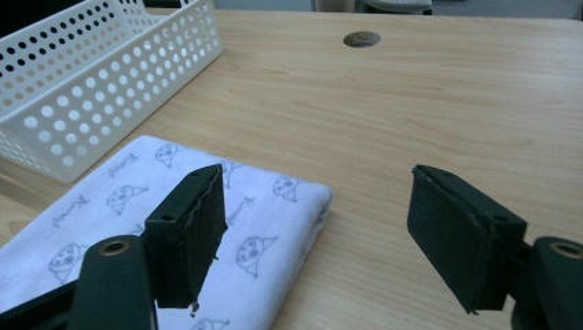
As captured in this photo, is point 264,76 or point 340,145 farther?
point 264,76

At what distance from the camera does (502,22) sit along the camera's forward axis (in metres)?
0.376

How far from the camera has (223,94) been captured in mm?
356

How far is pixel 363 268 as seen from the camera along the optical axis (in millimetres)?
188

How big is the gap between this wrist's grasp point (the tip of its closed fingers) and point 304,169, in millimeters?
141

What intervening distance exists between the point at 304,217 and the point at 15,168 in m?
0.332

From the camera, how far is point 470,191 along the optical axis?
0.077 meters

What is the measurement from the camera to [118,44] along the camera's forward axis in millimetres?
483

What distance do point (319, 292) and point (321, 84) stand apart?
23.1 centimetres

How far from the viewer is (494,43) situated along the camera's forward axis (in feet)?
1.139

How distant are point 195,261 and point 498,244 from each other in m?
0.069

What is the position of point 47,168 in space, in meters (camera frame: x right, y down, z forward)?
(-0.218, 0.003, 0.265)

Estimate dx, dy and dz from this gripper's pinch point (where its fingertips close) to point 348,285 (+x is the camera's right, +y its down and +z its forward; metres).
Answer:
(0.026, 0.067, 0.070)

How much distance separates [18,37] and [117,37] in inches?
5.09

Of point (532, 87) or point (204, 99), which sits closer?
point (532, 87)

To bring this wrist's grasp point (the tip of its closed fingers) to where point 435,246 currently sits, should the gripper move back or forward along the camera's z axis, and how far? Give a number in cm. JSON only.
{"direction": "back", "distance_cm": 2.9}

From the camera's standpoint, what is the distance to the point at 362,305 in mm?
173

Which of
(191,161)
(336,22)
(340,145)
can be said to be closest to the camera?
(191,161)

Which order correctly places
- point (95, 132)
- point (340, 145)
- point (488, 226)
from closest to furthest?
point (488, 226), point (340, 145), point (95, 132)

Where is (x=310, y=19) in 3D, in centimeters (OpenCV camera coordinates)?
(3.0, -22.9, 47.1)

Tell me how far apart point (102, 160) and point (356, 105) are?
0.265m

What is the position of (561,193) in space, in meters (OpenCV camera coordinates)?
(0.186, 0.020, 0.204)

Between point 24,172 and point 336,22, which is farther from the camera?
point 336,22

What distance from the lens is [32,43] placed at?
1.268 ft

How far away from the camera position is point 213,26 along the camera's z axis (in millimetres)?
395

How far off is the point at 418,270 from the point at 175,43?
1.106 ft

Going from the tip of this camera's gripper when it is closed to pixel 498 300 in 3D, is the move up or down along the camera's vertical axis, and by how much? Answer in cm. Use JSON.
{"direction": "down", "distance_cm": 2.5}
